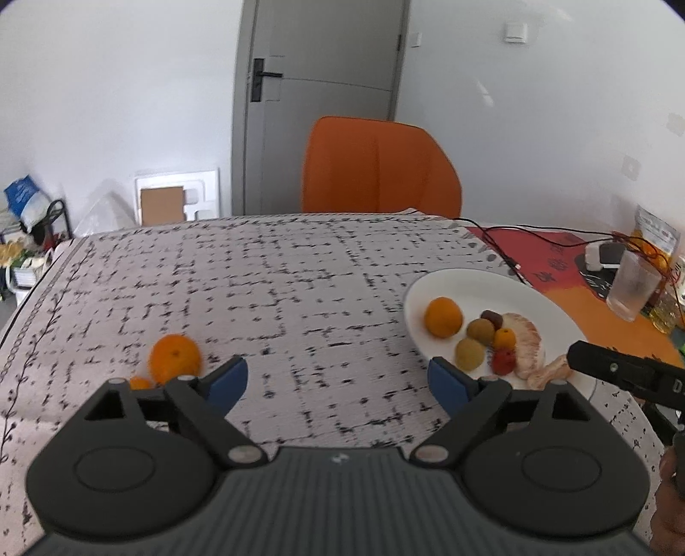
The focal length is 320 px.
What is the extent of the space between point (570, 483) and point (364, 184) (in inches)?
31.40

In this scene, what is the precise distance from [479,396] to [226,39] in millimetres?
1704

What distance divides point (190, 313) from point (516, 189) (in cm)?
106.2

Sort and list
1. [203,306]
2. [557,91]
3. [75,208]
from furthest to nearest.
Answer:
[75,208] > [557,91] > [203,306]

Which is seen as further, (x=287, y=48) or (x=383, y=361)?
(x=287, y=48)

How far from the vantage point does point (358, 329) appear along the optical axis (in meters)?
0.297

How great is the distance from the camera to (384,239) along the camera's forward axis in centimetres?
45.5

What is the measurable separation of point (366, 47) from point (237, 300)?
5.478ft

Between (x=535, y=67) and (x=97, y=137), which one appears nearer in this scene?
(x=535, y=67)

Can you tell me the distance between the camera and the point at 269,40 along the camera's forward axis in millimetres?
1189

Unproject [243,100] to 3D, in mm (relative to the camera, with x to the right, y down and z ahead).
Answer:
(-475, -914, 1329)

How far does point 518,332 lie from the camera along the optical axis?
0.934 feet

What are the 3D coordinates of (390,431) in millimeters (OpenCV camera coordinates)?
(36, 103, 207)

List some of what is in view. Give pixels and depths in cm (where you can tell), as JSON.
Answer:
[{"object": "white plate", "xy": [454, 280], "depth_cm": 33.0}, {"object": "smaller orange fruit", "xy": [139, 383]}, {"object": "loose orange", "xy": [174, 358], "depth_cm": 19.7}, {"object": "orange chair", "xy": [381, 167], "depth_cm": 80.6}]

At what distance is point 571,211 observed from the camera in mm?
742

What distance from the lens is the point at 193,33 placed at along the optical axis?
104.1cm

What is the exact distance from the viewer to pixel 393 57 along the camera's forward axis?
4.631 feet

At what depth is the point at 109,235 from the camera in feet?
1.316
